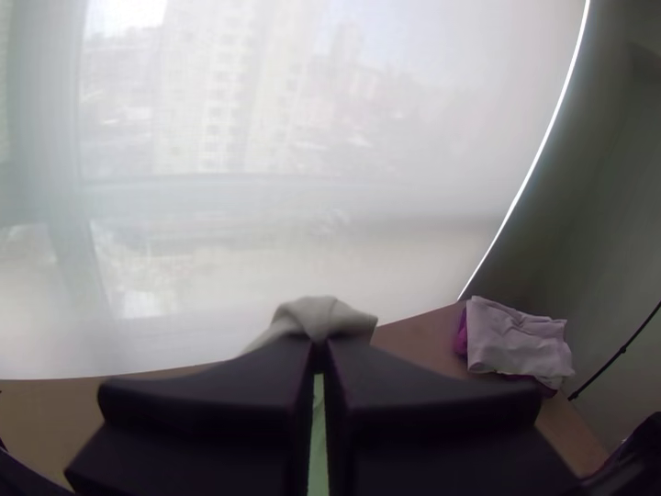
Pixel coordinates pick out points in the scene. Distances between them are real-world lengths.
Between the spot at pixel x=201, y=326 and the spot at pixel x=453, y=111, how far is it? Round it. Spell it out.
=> thirty-three inches
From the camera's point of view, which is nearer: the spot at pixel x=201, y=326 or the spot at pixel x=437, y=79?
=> the spot at pixel x=437, y=79
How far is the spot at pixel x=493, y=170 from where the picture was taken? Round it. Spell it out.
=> thirty-four inches
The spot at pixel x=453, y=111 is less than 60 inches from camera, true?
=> yes
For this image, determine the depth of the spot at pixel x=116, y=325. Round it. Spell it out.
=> twenty-five inches
